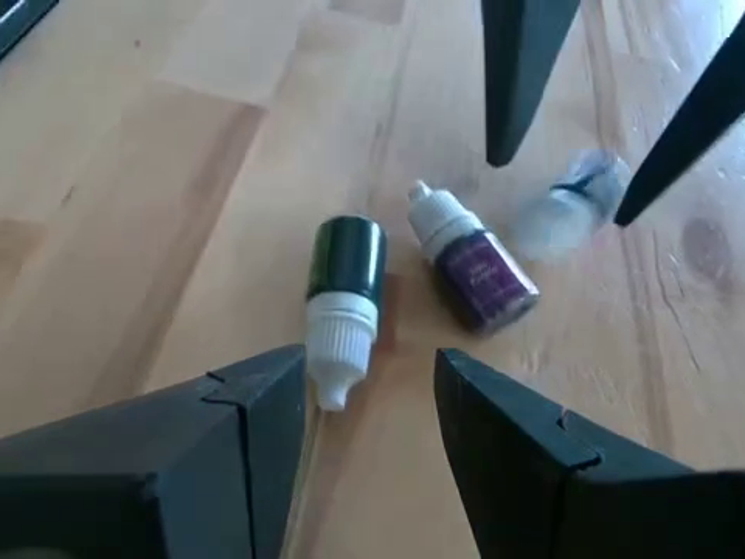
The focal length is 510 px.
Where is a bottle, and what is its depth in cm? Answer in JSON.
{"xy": [486, 286], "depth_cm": 13.0}
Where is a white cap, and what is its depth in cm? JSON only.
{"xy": [342, 312], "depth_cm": 12.0}
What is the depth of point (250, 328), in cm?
13.3
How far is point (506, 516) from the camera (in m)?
0.074
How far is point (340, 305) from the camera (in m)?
0.121
